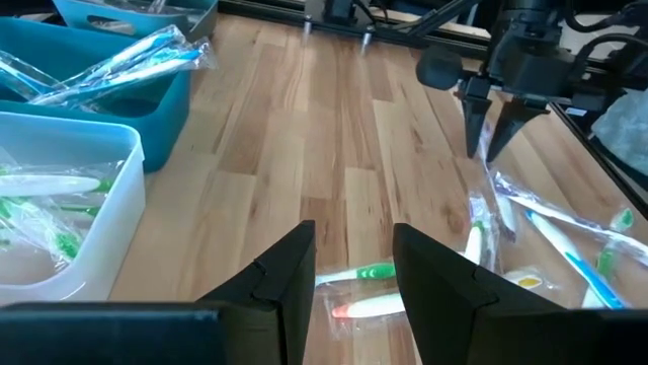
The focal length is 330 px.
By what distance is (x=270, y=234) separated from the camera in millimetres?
277

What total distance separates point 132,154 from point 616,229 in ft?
1.511

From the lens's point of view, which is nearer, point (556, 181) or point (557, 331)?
point (557, 331)

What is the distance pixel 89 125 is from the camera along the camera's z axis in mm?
235

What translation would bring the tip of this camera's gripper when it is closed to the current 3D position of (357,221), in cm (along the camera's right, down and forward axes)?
(1.9, 1.5, 19.5)

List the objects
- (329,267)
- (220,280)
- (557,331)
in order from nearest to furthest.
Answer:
(557,331)
(220,280)
(329,267)

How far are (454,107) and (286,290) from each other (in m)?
0.482

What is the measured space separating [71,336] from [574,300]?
357 millimetres

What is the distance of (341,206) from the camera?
313mm

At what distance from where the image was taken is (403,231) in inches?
3.84

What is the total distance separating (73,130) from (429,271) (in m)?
0.271

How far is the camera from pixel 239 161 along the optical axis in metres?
0.329

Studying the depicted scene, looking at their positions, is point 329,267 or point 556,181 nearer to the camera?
point 329,267

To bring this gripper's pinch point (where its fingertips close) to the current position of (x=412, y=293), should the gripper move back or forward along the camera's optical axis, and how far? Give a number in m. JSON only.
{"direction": "back", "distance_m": 0.021}

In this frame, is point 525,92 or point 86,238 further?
point 525,92

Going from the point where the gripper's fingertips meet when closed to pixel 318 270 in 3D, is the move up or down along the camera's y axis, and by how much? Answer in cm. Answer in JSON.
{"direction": "down", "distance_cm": 4.9}

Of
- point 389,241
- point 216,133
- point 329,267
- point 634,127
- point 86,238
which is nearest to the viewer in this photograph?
point 86,238

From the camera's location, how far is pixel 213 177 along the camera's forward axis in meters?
0.309

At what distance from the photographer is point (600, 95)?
331mm

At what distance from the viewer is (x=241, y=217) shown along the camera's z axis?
0.284 meters

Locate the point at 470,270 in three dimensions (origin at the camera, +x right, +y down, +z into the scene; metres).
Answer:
(0.032, 0.019, 0.071)

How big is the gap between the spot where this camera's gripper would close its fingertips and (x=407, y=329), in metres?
0.166

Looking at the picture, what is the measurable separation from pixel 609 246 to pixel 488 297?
37.3 centimetres

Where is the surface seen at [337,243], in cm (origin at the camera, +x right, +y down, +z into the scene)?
(1.0, 5.1, 28.3)

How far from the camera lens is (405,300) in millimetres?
94

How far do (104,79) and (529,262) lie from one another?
0.421 metres

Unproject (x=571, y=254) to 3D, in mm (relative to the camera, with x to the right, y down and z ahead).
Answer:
(228, 65, 301)
